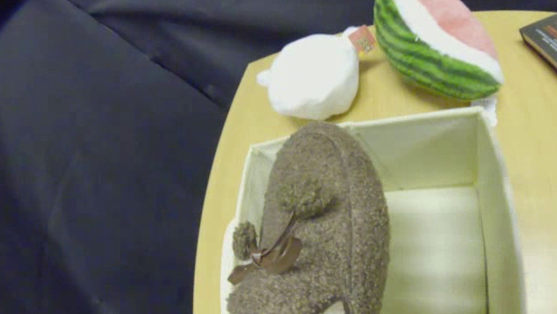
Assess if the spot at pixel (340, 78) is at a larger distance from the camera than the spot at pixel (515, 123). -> Yes
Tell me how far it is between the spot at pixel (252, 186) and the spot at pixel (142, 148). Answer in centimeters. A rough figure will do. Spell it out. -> Sixty-nine centimetres
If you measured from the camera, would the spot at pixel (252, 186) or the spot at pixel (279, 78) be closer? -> The spot at pixel (252, 186)
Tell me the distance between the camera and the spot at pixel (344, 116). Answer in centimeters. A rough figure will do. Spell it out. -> Forty-five centimetres
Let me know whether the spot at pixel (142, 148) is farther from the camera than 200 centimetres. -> No
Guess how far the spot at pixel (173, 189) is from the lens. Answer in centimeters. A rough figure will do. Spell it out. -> Eighty-nine centimetres
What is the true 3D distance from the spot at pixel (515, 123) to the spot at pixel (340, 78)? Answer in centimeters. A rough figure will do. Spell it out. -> Twenty-five centimetres
